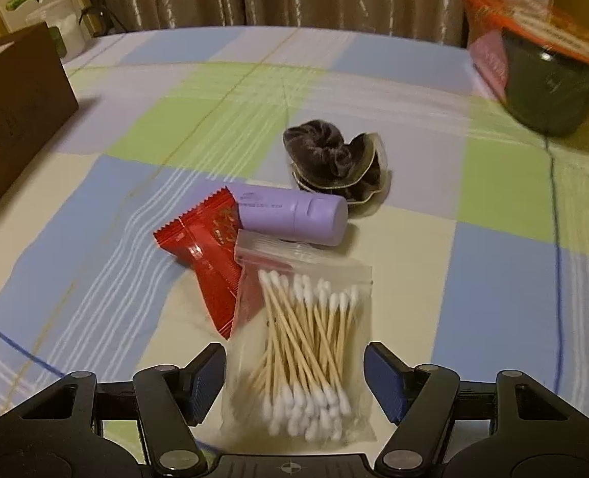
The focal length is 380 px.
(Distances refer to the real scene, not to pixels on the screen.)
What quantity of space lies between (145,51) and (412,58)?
1.129 ft

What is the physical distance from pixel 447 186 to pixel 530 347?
0.123m

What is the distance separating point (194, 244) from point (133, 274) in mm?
57

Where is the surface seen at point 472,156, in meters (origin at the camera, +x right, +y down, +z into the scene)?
(0.137, -0.065, 0.267)

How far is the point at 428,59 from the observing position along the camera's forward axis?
0.369 metres

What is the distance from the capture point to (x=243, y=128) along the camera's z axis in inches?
12.04

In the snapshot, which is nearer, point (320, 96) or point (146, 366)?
point (146, 366)

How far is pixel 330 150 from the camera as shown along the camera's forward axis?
22.9 centimetres

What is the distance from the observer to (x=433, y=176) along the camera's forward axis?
25.6 cm

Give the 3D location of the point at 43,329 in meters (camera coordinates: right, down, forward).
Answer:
(-0.161, 0.056, 0.201)

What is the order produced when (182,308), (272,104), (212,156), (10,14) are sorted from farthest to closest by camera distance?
(10,14), (272,104), (212,156), (182,308)

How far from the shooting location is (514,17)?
245 millimetres

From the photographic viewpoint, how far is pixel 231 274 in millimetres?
190

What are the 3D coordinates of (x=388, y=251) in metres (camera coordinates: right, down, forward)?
(0.055, 0.007, 0.220)

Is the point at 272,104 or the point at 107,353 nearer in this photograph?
the point at 107,353

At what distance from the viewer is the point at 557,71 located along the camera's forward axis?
22.1cm

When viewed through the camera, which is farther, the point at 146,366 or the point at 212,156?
the point at 212,156

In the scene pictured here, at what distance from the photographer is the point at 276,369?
0.162 meters

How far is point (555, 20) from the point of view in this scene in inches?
9.82

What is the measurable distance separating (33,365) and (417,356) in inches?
8.82

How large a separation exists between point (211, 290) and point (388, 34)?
1311mm

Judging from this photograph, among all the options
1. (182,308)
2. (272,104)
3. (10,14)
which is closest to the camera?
(182,308)

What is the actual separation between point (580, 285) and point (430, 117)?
184mm
